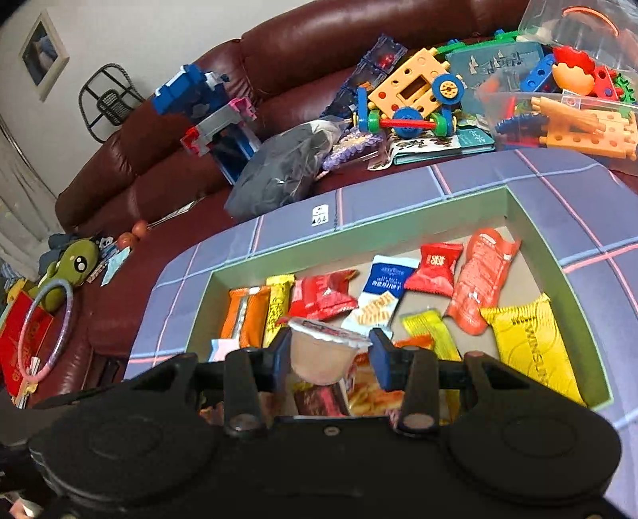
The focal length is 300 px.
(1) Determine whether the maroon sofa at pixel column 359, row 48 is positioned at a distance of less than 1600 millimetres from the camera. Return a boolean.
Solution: True
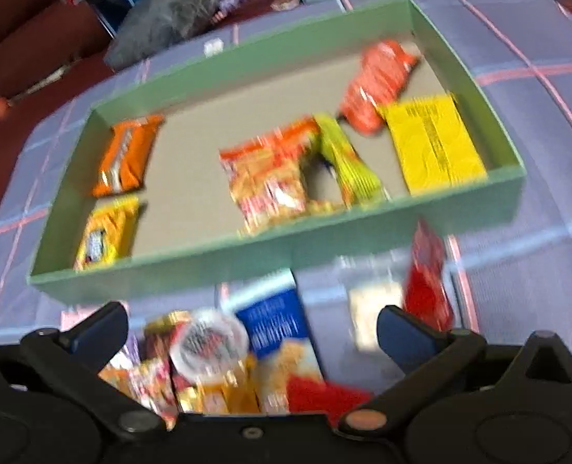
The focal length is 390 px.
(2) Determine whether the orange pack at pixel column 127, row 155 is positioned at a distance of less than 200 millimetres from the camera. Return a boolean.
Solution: False
